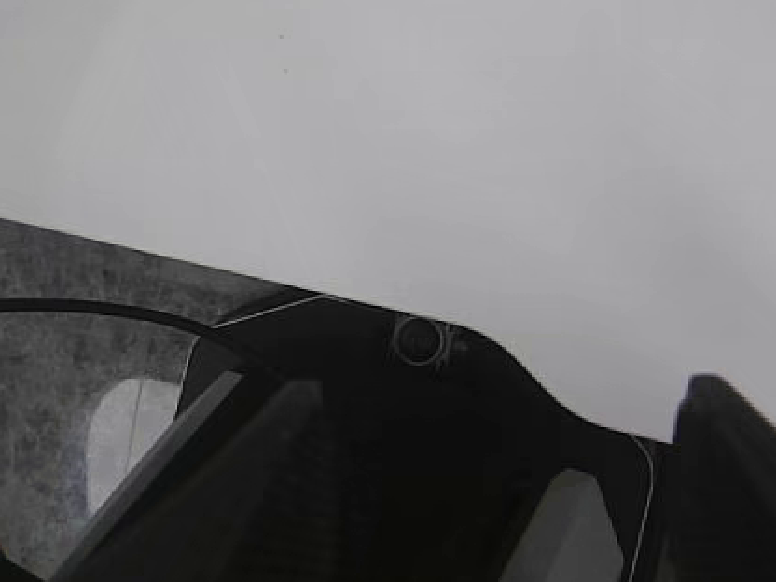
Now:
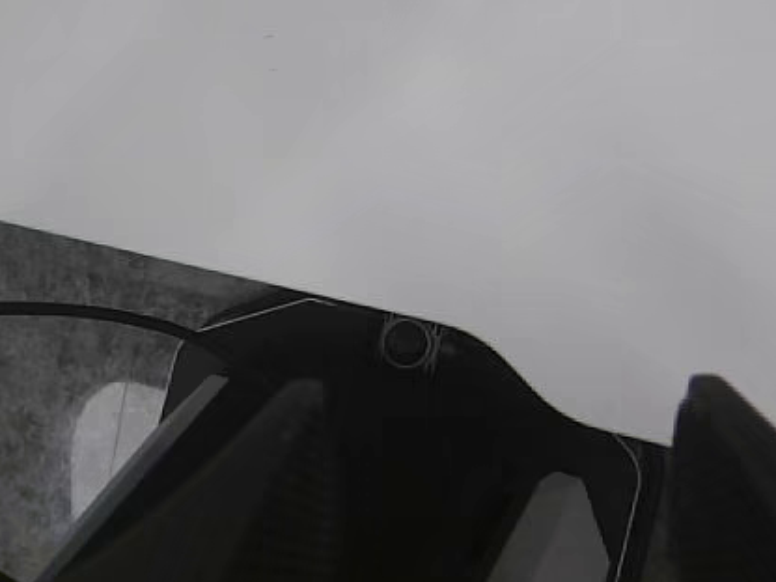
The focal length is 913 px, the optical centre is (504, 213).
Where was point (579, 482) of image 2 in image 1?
[592, 479]
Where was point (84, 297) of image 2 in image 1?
[99, 294]
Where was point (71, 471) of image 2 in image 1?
[87, 467]
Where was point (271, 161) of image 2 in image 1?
[280, 161]
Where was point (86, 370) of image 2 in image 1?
[101, 367]
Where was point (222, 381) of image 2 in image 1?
[237, 378]
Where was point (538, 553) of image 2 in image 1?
[550, 550]
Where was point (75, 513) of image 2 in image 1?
[91, 509]
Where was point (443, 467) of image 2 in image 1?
[455, 464]
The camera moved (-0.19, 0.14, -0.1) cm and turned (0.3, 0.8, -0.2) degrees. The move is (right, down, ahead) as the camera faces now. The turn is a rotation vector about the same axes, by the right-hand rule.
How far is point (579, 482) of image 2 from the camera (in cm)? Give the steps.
Match in image 1: (592, 479)
Lens distortion: small
Without the rotation = (592, 479) rotated by (-0.3, -0.8, 0.2) degrees = (578, 484)
Shift in y = 484 - 482 = 2 px, too small to triangulate
Depth ≈ 95.2 cm
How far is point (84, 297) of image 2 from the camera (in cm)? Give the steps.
Match in image 1: (99, 294)
Lens distortion: small
Without the rotation = (99, 294) rotated by (-0.3, -0.8, 0.2) degrees = (83, 298)
Shift in x = 83 - 84 = -1 px, too small to triangulate
Depth ≈ 124.0 cm
